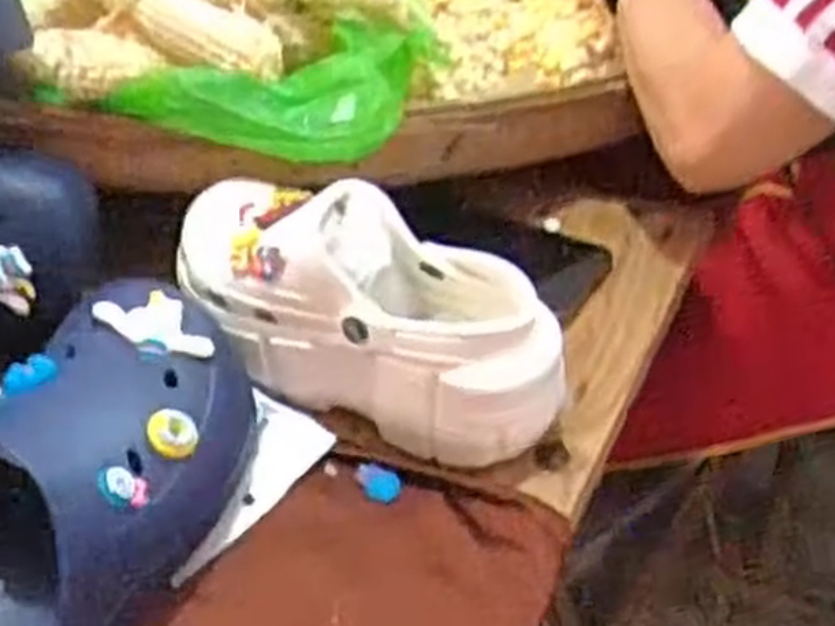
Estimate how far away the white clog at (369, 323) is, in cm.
57.8
